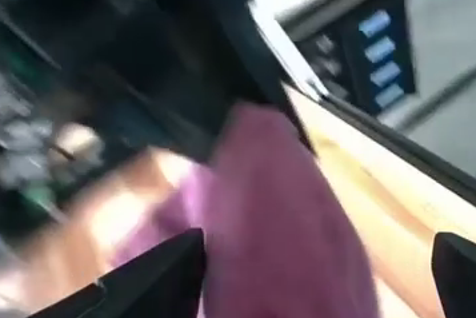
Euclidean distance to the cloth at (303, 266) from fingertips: 0.8cm.
